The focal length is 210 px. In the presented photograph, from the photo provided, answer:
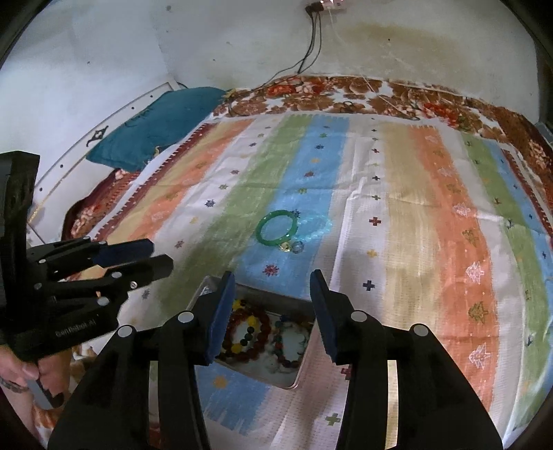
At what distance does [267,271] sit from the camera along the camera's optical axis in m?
0.306

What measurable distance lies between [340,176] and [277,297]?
291mm

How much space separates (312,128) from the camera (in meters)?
0.576

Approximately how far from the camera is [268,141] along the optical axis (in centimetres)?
56.8

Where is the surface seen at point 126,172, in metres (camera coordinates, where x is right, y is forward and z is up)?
(-0.600, 0.679, 0.217)

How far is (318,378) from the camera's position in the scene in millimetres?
189

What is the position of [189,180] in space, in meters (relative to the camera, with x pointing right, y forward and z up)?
(-0.229, 0.526, 0.123)

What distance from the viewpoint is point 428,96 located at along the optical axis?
558mm

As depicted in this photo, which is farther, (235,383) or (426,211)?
(426,211)

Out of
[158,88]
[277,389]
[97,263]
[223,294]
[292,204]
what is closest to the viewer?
[223,294]

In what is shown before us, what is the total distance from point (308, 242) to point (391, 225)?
140 millimetres

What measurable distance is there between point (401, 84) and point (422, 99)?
120 millimetres

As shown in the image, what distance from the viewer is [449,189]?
0.330 m

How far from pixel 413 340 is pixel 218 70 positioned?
126.1 cm

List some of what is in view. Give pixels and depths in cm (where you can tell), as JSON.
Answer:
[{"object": "clear pale-blue bead bracelet", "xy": [321, 225]}, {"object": "darker bead bracelet", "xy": [290, 343]}, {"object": "green bangle", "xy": [280, 213]}, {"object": "teal pillow", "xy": [156, 128], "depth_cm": 69.3}, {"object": "shallow metal tray", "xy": [269, 296], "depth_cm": 22.3}]

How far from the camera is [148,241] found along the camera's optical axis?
0.161 m

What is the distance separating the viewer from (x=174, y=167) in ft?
2.002

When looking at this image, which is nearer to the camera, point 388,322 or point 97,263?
point 97,263
